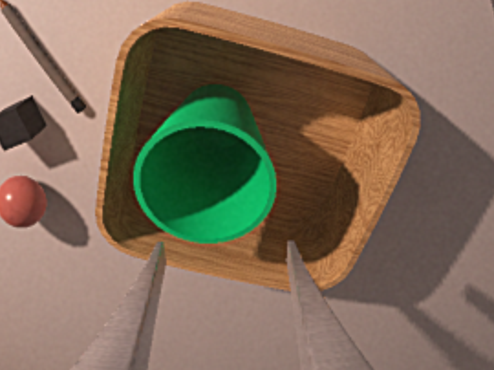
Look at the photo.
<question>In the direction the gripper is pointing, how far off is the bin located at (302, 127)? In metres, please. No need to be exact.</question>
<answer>0.12 m along the approach axis.</answer>
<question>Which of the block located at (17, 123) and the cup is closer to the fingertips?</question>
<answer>The answer is the cup.</answer>
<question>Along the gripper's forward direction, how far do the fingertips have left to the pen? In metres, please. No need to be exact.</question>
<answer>0.12 m forward.</answer>
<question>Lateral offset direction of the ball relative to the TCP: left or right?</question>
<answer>Left!</answer>
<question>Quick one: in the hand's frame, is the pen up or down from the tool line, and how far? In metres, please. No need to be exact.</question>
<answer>0.06 m up.</answer>
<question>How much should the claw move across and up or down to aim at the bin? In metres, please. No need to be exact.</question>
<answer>Translate 0.05 m to the right and 0.00 m up.</answer>
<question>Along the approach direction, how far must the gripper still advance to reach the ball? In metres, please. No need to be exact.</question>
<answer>0.09 m from the fingertips.</answer>
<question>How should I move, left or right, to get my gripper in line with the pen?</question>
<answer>From what I can see, left.</answer>
